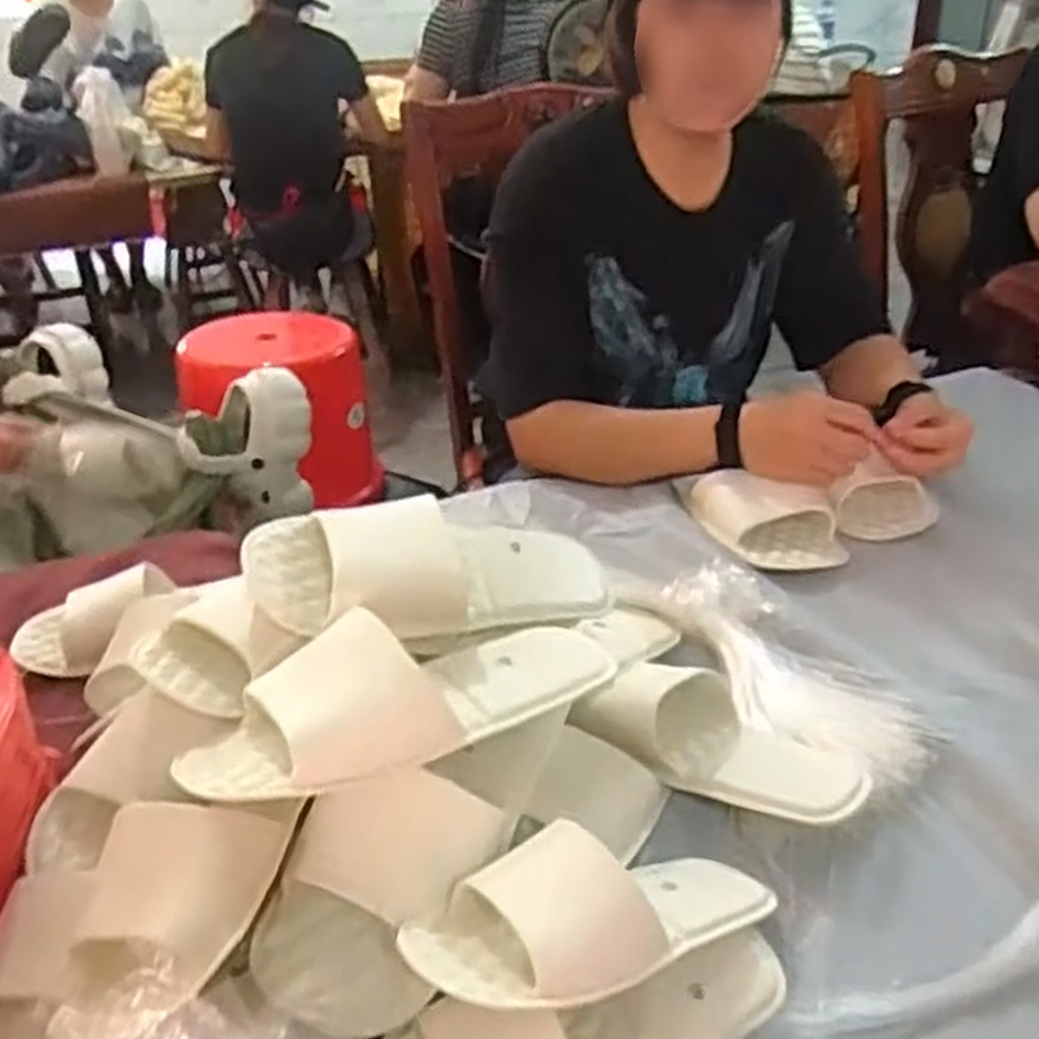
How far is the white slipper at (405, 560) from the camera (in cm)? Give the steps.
Opposite edges: (248, 594), (584, 546)
Physical size parallel to the image plane ≈ 23.4 cm
Size in the image = √((584 − 248)² + (594 − 546)²) = 339 px
Focal length ≈ 1020 px
Distance = focal length × physical size ÷ size in the image = 1020 × 23.4 ÷ 339 = 70.4 cm
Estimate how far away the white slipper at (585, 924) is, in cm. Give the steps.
Opposite edges: (398, 948), (776, 900)
Physical size parallel to the image plane ≈ 20.4 cm
Size in the image = √((776 − 398)² + (948 − 900)²) = 381 px
Distance = focal length × physical size ÷ size in the image = 1020 × 20.4 ÷ 381 = 54.6 cm
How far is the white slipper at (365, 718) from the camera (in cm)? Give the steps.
Opposite edges: (169, 771), (608, 651)
Physical size parallel to the image plane ≈ 26.8 cm
Size in the image = √((608 − 169)² + (771 − 651)²) = 455 px
Distance = focal length × physical size ÷ size in the image = 1020 × 26.8 ÷ 455 = 60.1 cm
